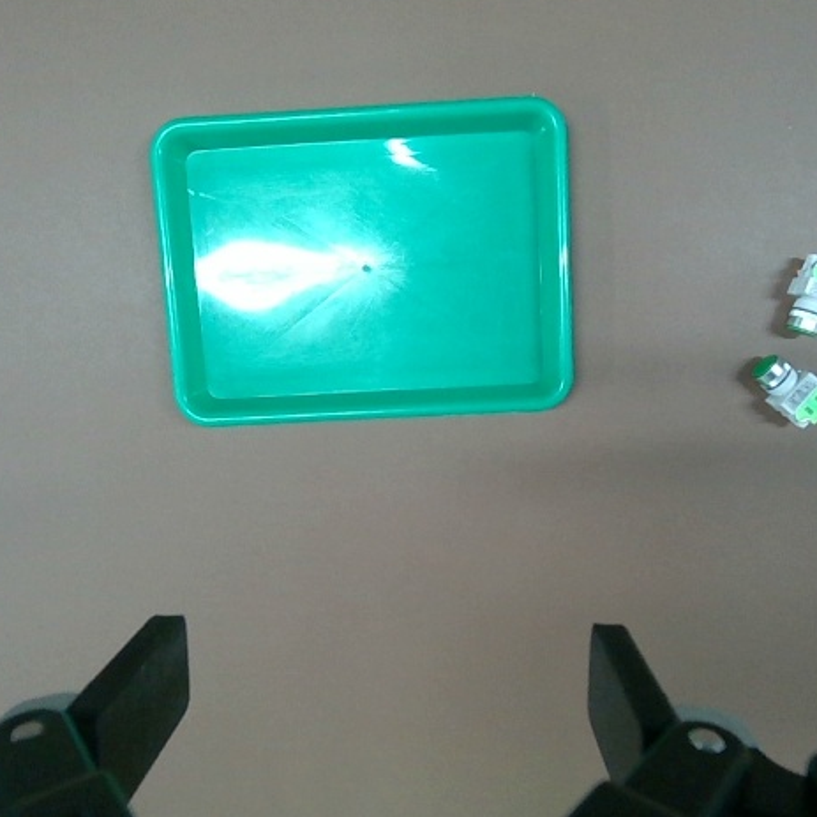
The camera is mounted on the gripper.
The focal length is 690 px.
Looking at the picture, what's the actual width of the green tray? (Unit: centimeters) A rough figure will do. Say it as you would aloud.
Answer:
Thirty-four centimetres
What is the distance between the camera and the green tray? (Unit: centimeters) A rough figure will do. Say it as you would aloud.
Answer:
Fifty-nine centimetres
